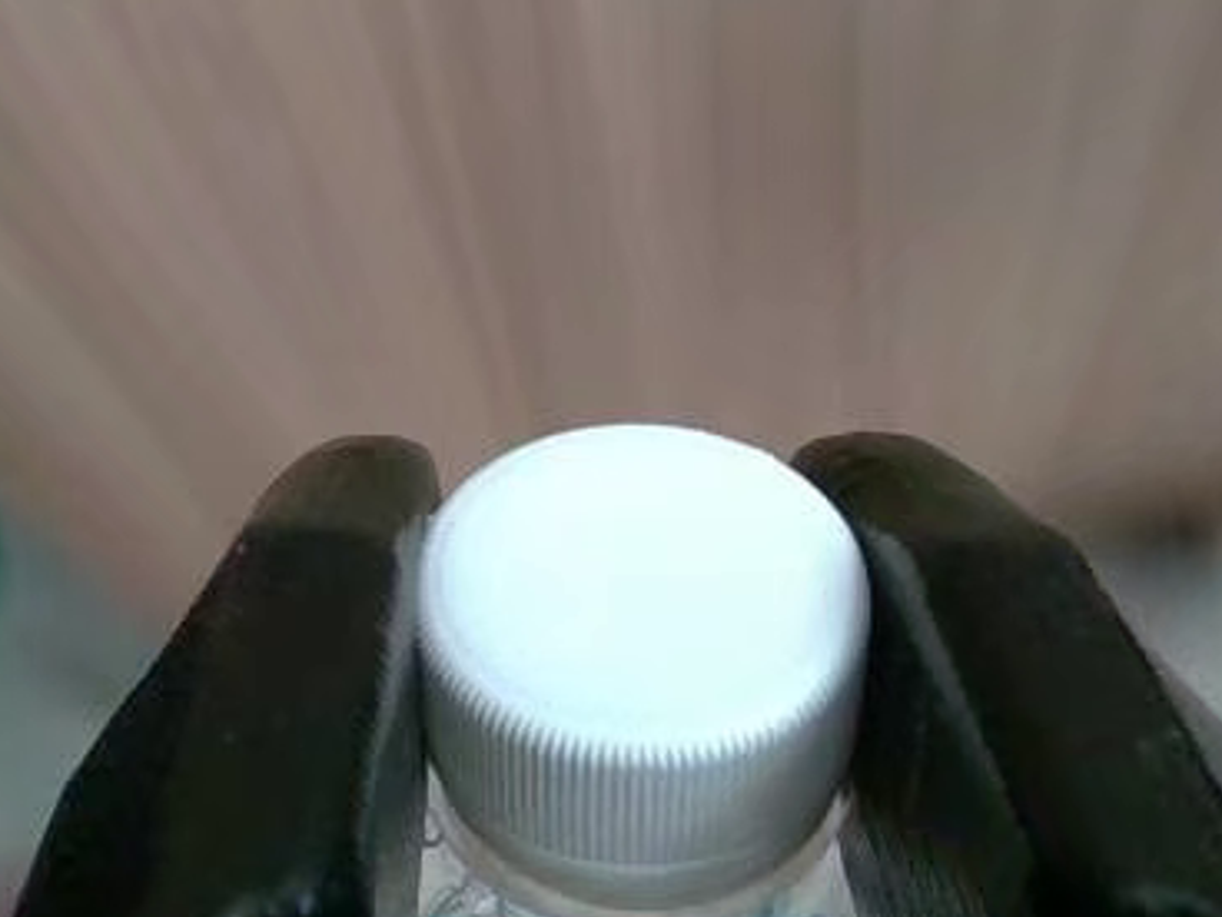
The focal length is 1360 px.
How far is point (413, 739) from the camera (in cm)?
7.6
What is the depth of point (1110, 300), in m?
0.533
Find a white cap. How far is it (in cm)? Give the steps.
Location: (645, 596)
Opposite edges: (642, 426), (642, 908)
Apparent span = 908 - 426 = 482 px
Actual span ≈ 3.0 cm
Distance from the camera = focal length · actual span / apparent span = 1360 · 3.0 / 482 = 8.5 cm
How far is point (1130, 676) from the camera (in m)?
0.066
